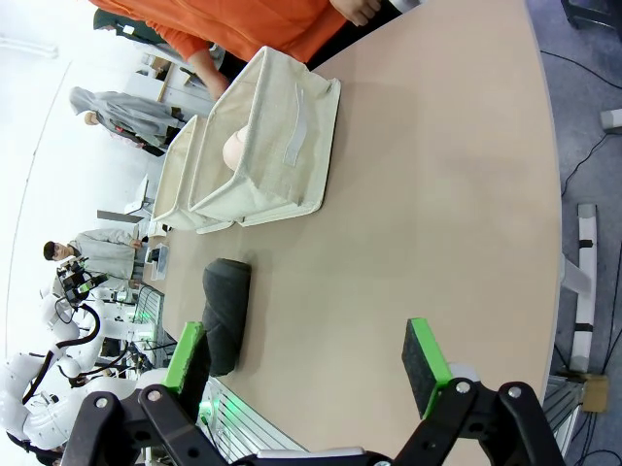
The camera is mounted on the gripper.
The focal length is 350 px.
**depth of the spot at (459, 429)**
7.8 cm

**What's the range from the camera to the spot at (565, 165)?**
90.1 cm

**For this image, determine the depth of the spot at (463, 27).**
32.8 cm

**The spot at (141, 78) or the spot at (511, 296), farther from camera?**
the spot at (141, 78)

